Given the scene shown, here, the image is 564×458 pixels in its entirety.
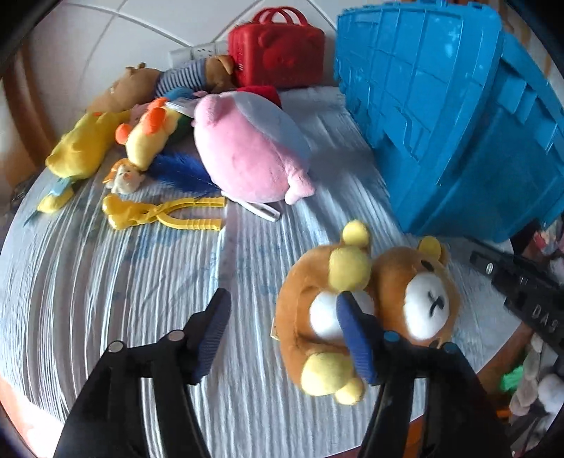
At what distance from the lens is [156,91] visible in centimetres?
42.8

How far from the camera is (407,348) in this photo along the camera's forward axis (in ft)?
0.22

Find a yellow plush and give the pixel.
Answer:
(81, 152)

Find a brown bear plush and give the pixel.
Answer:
(374, 303)

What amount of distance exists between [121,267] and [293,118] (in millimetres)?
456

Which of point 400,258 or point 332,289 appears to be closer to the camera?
point 332,289

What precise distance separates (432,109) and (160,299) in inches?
13.45

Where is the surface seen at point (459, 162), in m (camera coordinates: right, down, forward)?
(0.180, -0.077, 0.154)

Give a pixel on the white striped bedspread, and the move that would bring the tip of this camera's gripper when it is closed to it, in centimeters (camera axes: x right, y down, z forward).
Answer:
[123,282], offset (-20.5, 2.2, 9.2)

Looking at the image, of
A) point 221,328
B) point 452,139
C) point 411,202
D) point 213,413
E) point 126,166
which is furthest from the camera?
point 126,166

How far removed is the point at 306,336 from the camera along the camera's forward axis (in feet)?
0.41

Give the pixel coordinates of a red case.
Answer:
(277,53)

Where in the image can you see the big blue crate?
(458,116)

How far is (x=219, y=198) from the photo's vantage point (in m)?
0.29

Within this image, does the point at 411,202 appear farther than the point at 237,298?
Yes

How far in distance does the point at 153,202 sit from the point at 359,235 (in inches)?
11.89

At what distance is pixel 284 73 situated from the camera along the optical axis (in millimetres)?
502

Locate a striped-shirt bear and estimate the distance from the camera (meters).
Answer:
(159, 85), 0.420 meters

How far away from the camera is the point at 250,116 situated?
190 millimetres

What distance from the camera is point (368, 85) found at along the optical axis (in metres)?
0.25

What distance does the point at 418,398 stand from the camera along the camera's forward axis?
0.16 metres

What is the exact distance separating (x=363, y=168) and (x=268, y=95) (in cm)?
24.1

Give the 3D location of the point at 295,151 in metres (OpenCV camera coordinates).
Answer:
(0.015, -0.095, 0.225)
